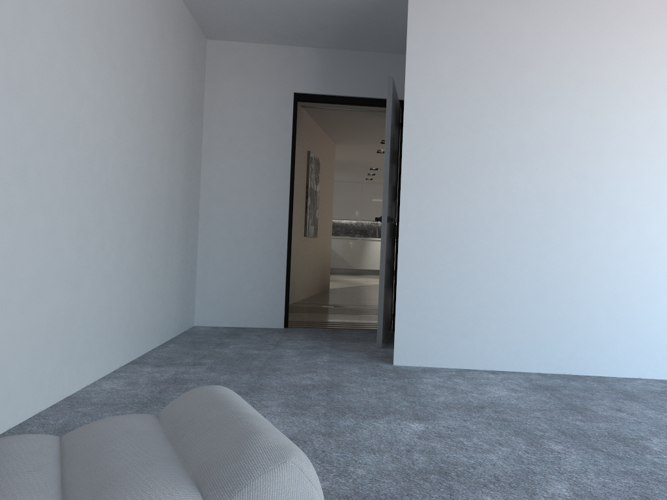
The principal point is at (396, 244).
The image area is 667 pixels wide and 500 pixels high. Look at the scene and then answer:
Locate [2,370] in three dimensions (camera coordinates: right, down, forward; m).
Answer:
(-1.45, 0.47, 2.11)

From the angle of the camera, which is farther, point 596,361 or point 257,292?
point 257,292

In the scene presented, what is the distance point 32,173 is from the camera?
226cm

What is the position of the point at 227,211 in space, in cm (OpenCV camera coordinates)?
(-148, -28, 501)

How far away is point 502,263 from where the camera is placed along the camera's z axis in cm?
363

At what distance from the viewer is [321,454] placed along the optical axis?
2043 millimetres

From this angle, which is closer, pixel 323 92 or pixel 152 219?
pixel 152 219

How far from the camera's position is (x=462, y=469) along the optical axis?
196 centimetres

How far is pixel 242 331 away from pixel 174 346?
0.87 meters

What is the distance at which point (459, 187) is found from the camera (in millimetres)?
3651

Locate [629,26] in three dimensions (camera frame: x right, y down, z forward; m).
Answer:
(1.47, -1.37, 3.60)

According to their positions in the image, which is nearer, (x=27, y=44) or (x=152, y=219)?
(x=27, y=44)

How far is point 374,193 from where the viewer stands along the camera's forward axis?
51.8 ft

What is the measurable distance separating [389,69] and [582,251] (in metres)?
2.56

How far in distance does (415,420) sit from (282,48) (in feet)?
12.3

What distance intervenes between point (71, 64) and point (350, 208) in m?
13.2

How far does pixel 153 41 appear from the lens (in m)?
3.61

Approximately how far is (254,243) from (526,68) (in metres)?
2.74

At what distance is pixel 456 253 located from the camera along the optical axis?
3.65 m

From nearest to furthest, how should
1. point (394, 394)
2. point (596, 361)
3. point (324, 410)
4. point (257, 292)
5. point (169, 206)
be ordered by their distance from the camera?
1. point (324, 410)
2. point (394, 394)
3. point (596, 361)
4. point (169, 206)
5. point (257, 292)

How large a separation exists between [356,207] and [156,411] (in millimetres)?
13396

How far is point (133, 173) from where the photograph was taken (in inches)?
133

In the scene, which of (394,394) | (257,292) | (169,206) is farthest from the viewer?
(257,292)
